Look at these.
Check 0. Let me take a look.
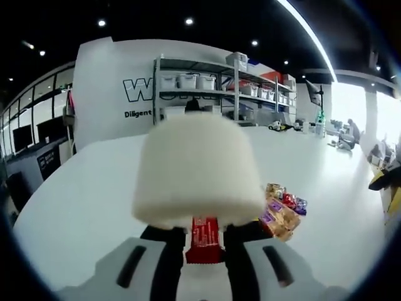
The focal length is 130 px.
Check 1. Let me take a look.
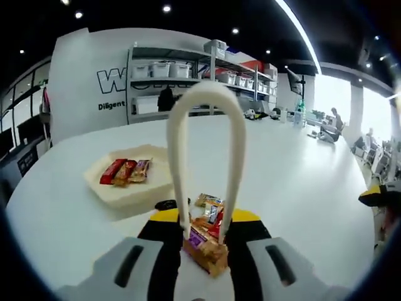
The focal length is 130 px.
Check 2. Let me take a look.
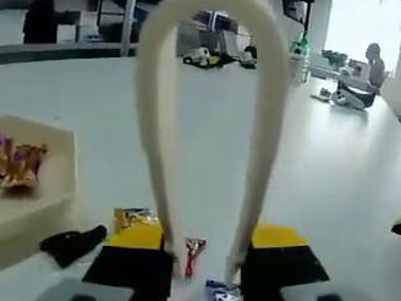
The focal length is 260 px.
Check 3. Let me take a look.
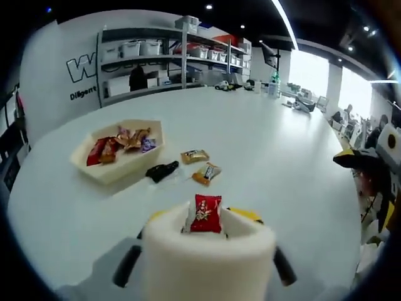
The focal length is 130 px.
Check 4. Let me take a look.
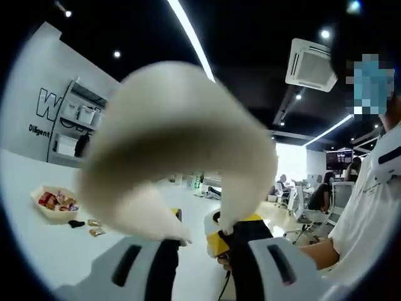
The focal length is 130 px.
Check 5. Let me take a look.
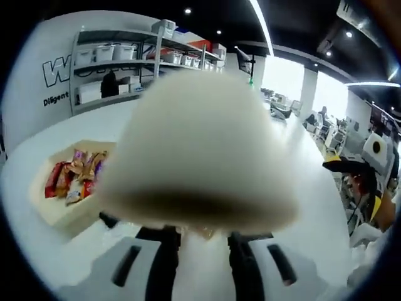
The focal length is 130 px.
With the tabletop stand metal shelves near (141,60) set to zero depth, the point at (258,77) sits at 9 ft.
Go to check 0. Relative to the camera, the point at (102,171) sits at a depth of 1 ft.
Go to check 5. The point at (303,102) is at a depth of 13 ft.
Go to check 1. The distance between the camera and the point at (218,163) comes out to 1 ft.
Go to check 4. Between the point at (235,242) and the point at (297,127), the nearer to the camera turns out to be the point at (235,242).
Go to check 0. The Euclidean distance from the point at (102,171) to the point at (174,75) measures 7 ft.
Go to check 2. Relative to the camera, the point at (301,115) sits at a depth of 2 ft.
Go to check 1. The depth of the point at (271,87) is 11 ft.
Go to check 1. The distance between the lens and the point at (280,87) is 14 ft.
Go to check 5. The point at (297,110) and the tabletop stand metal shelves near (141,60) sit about 16 ft from each other.
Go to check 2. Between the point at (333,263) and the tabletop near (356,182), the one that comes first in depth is the point at (333,263).
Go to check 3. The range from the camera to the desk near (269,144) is 1 ft.
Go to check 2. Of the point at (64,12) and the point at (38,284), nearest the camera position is the point at (38,284).
